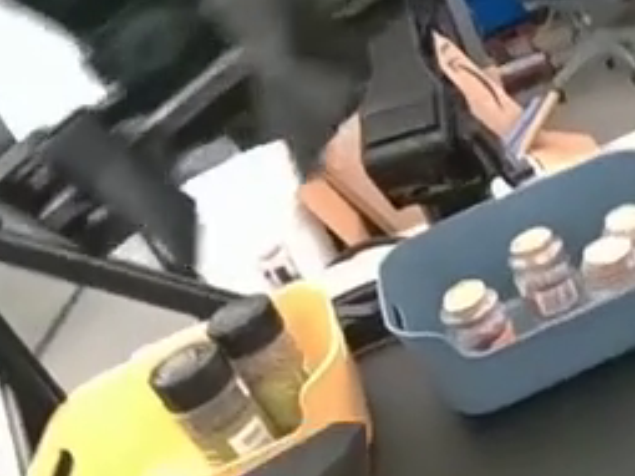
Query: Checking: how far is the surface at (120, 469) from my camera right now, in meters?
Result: 0.596
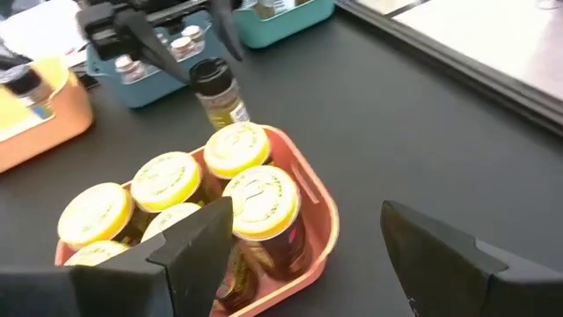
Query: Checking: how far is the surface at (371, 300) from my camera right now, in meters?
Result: 0.230
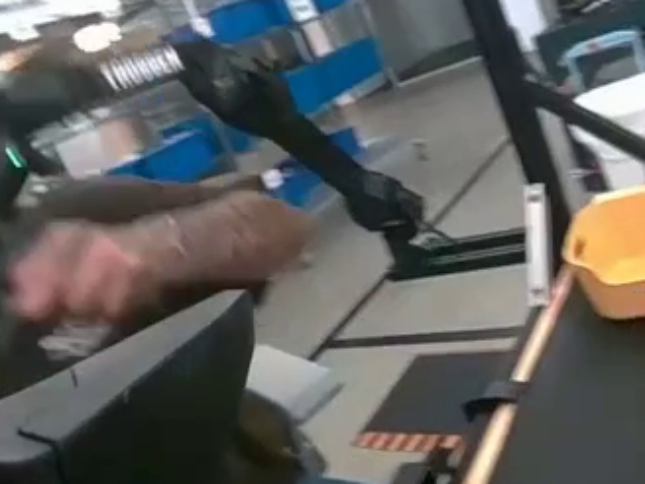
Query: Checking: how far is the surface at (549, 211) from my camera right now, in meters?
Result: 0.752
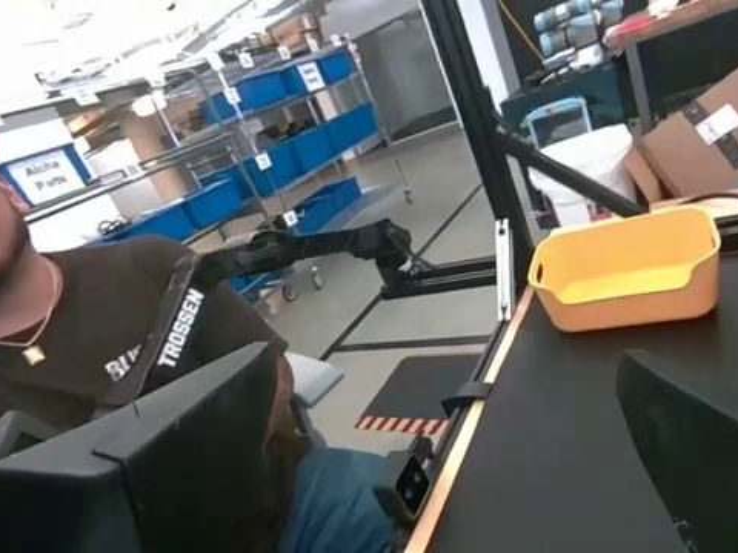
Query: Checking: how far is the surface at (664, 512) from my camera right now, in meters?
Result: 0.348
